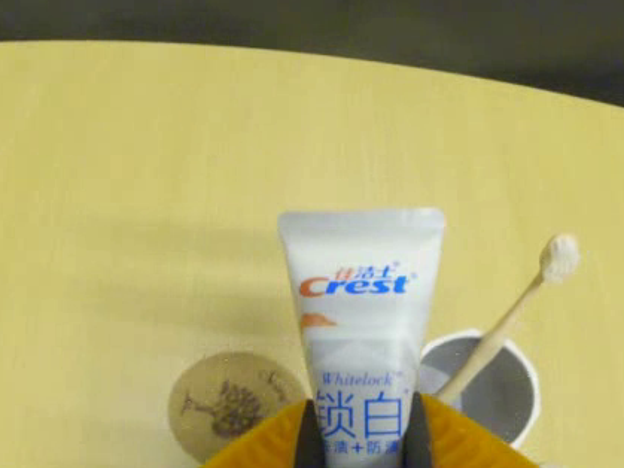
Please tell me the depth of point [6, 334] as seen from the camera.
about 11.9 in
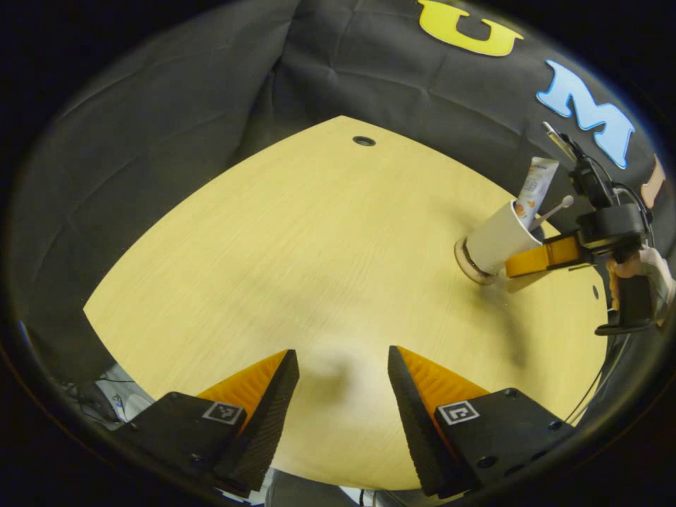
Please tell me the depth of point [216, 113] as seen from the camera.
about 20.9 in
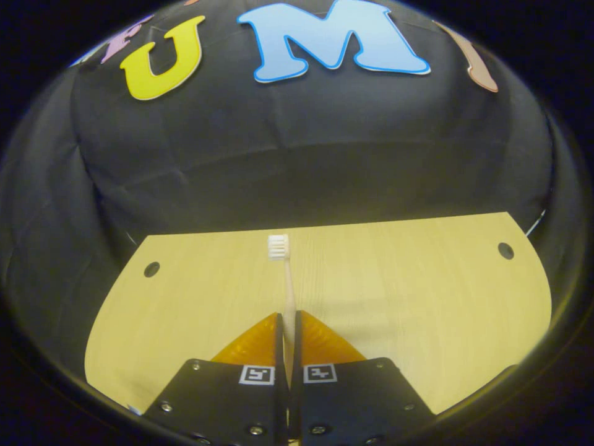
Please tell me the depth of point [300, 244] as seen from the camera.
about 16.1 in
